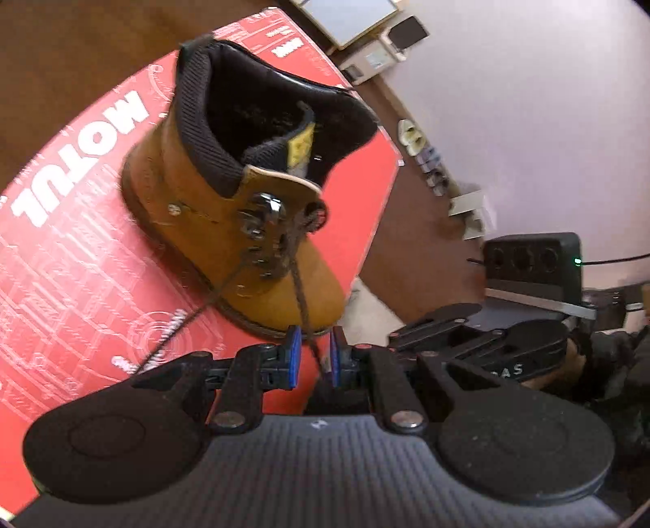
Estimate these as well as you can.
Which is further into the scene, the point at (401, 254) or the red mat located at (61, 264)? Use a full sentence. In terms of distance to the camera, between the point at (401, 254) and the red mat located at (61, 264) the larger belongs to the point at (401, 254).
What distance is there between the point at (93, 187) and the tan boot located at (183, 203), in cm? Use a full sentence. The Euclidean distance from the point at (93, 187) to the tan boot located at (183, 203) measures 13.1 cm.
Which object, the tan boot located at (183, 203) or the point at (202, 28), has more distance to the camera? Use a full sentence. Comparing how far the tan boot located at (183, 203) and the point at (202, 28) are from the camera, the farther is the point at (202, 28).
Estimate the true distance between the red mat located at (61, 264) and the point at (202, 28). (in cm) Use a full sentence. The segment joining the red mat located at (61, 264) and the point at (202, 28) has a length of 140.0 cm.
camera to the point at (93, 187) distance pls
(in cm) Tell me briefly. The point at (93, 187) sits 21.6 cm from the camera.
